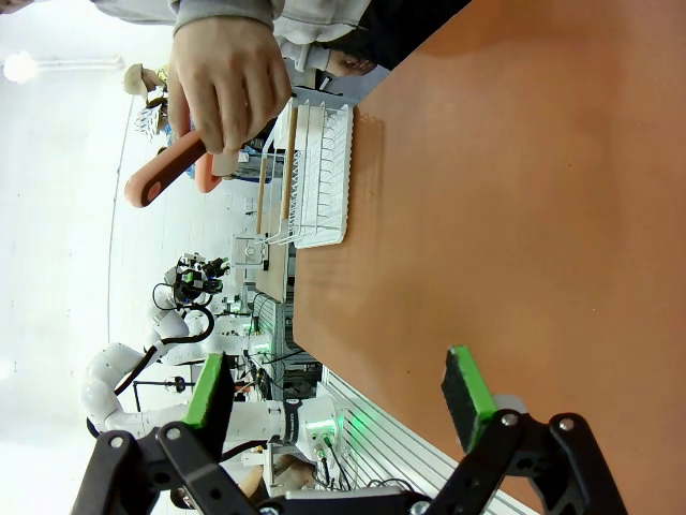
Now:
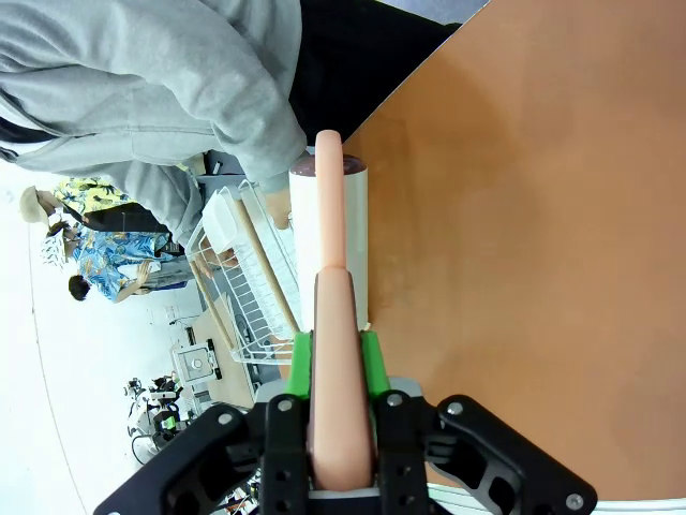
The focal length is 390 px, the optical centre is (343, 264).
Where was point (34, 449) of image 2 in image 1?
[82, 294]
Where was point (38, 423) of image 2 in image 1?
[93, 272]
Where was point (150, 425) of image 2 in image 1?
[174, 276]
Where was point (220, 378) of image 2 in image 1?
[266, 270]
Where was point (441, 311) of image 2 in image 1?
[390, 239]
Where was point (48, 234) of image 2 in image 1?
[147, 106]
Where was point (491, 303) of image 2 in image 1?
[417, 241]
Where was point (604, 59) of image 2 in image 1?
[536, 57]
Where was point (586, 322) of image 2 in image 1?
[465, 276]
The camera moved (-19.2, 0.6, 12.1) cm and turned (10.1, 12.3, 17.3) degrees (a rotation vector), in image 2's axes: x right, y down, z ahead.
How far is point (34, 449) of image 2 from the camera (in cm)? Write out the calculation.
Same point in image 1: (82, 294)
Lens distortion: too large to triangulate
Depth ≈ 291.6 cm
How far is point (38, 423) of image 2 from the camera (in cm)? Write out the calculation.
Same point in image 1: (93, 272)
Lens distortion: too large to triangulate
Depth ≈ 304.2 cm
